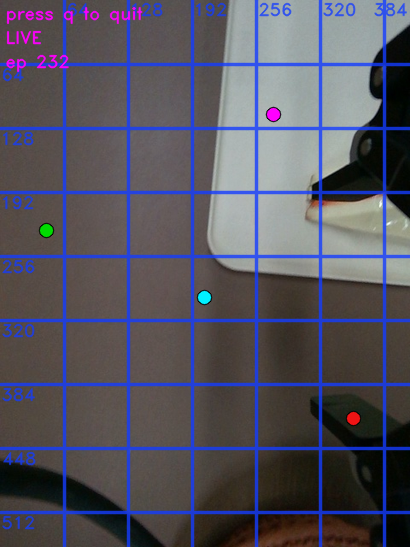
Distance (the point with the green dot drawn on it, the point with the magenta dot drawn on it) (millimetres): 248
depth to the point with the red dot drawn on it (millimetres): 125
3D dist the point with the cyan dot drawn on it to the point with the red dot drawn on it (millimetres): 218
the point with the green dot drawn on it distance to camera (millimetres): 315
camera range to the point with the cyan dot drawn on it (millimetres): 332
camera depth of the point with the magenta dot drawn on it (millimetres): 327
